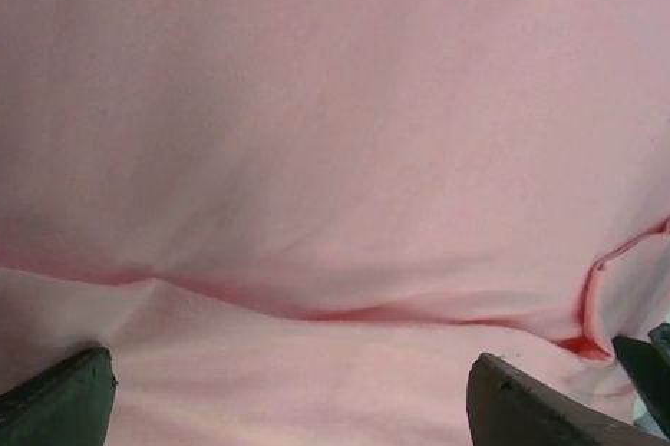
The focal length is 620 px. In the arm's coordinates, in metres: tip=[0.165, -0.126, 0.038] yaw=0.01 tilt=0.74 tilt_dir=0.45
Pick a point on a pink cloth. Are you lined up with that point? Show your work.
Pink cloth: at (314, 169)
Spot straight below the gripper: (218, 319)
Offset right in the picture ≈ 0.034 m
Offset up in the picture ≈ 0.033 m
Picture right, in the arm's axes = (cos(yaw), sin(yaw)) = (cos(0.01), sin(0.01)) = (1.000, 0.010)
Picture up, in the arm's axes = (-sin(yaw), cos(yaw)) = (-0.010, 1.000)
Move = offset right * picture right + offset up * picture up = 0.034 * (1.000, 0.010) + 0.033 * (-0.010, 1.000) = (0.034, 0.033) m
New position = tip + move = (0.165, -0.126) + (0.034, 0.033) = (0.199, -0.093) m
Length of the move = sqrt(0.034^2 + 0.033^2) = 0.047 m
Lined up (within 0.02 m)? 0.047 >= 0.02, so no
